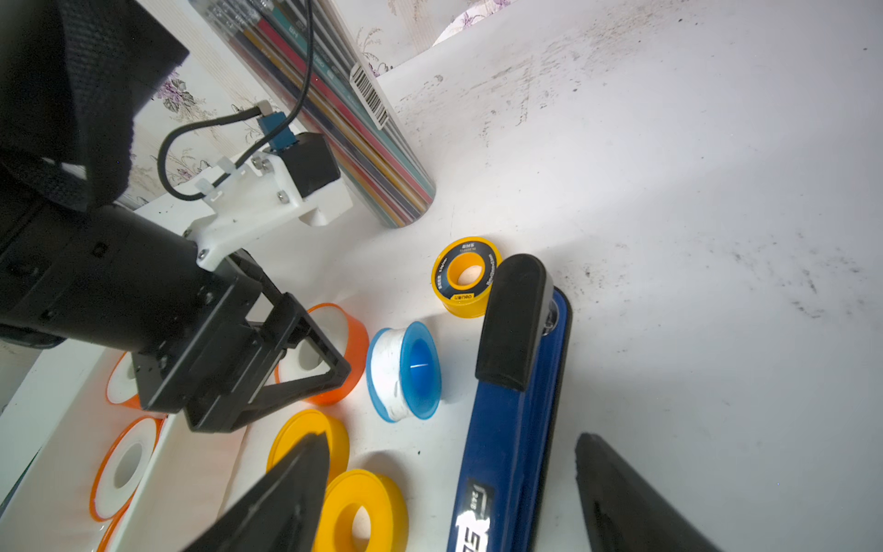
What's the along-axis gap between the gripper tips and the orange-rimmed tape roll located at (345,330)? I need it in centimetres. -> 12.8cm
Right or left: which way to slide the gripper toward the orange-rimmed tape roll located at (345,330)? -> left
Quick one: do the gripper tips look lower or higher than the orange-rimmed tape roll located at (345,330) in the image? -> lower
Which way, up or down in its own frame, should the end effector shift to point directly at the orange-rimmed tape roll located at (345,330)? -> down
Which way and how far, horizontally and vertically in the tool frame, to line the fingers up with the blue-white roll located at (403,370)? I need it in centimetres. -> left: 2.4cm; down: 3.2cm
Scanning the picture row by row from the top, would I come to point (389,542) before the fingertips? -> no
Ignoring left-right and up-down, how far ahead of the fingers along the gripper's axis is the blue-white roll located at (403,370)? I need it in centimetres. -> 6.7cm
